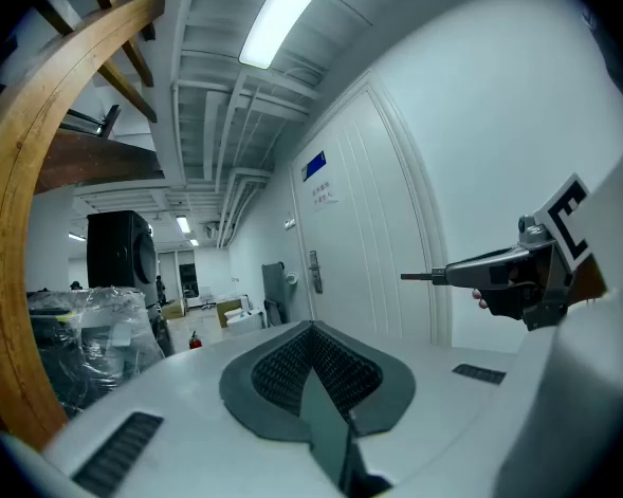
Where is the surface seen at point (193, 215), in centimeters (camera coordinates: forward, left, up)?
(283.0, 247.1, 69.4)

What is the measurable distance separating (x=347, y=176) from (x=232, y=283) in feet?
15.575

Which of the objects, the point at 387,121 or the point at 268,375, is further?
the point at 387,121

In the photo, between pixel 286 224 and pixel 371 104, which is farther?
pixel 286 224

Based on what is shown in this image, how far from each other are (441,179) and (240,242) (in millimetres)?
3718

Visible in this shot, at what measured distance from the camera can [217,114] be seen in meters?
0.974

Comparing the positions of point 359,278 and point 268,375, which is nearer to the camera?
point 268,375

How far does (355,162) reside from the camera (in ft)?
2.793

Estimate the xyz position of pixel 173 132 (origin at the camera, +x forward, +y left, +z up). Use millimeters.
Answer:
(932, 1206, 1016)

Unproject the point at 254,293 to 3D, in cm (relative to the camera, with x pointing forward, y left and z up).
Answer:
(313.3, 117.3, -92.5)

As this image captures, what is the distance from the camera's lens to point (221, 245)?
159.40 inches

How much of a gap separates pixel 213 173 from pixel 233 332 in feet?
8.637

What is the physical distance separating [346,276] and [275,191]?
1.366 m

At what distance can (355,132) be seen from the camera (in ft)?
2.662

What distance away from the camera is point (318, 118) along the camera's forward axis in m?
1.041

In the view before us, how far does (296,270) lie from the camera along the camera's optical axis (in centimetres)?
157.0

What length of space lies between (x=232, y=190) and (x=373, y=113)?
201.2 cm

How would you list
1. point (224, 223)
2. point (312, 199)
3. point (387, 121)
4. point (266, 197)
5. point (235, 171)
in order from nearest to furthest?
point (387, 121)
point (312, 199)
point (235, 171)
point (266, 197)
point (224, 223)

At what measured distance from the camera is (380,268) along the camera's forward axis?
81.3cm

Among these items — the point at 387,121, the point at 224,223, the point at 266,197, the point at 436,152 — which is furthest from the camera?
the point at 224,223

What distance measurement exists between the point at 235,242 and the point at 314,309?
11.033 feet

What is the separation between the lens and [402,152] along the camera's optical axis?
2.058ft

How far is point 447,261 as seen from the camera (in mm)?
541
